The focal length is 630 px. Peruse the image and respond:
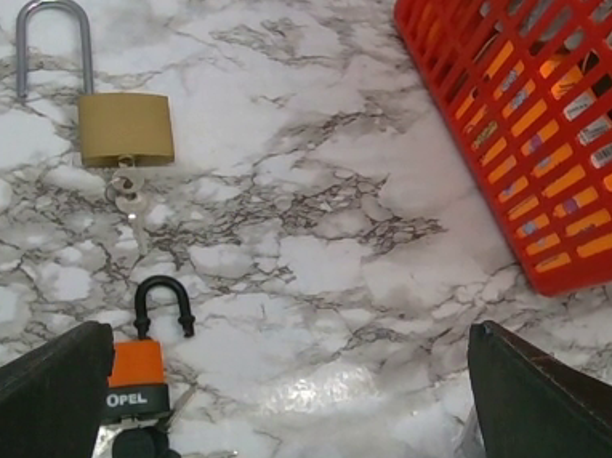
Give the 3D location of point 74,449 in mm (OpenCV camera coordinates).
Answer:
(-47, 45, 125)

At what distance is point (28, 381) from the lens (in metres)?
0.11

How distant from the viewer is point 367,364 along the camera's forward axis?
40.1 centimetres

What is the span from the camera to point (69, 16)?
0.43 meters

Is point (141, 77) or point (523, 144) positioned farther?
point (141, 77)

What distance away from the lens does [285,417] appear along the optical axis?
0.38 meters

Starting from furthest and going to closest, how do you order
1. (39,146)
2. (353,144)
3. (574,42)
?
(353,144)
(39,146)
(574,42)

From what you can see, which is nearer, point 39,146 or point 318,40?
point 39,146

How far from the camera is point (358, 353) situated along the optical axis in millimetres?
402

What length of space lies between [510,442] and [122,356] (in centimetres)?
26.7

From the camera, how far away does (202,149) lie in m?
0.43

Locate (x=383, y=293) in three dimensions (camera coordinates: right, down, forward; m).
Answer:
(0.053, 0.044, 0.423)

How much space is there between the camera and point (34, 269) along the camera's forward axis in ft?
1.20

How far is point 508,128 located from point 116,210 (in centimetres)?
25.8

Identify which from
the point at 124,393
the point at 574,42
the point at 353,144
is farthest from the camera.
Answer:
the point at 353,144

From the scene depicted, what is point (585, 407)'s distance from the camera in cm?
9.0

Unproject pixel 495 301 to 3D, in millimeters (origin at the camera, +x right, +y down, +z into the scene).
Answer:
(136, 52, 445)

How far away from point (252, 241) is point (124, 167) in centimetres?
9.3

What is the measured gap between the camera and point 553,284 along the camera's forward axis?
42.7cm

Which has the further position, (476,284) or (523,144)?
(476,284)

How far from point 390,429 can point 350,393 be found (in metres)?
0.03

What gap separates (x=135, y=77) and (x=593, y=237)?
314 millimetres

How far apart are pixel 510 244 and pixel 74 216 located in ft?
1.00
